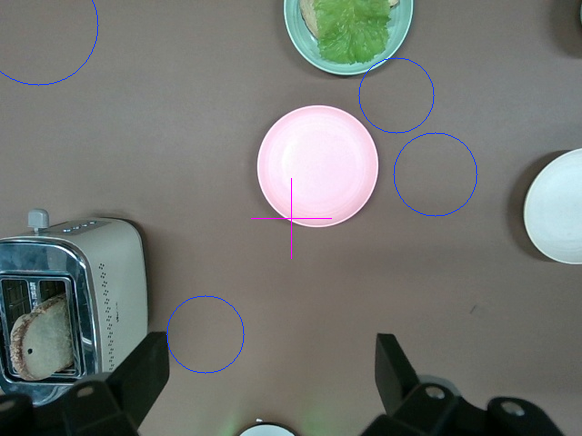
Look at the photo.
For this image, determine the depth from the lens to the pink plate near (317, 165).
0.606 m
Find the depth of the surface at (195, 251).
0.639 m
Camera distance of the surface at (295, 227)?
0.629 m
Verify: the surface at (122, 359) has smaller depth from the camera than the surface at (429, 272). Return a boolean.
true
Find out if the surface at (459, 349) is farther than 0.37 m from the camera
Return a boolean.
true
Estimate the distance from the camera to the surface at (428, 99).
0.585 m
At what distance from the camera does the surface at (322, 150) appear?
0.601 m
